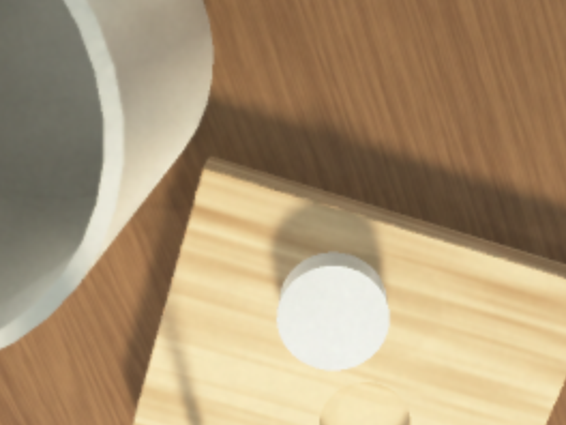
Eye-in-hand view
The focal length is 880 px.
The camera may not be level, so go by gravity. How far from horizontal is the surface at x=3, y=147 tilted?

0°.

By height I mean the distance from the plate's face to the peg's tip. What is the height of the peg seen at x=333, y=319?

0.4 inches.

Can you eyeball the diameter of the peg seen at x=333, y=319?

1.2 inches.

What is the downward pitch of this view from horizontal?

74°.

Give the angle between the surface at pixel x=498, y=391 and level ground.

0°.

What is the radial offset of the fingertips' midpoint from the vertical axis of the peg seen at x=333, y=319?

1.1 inches.

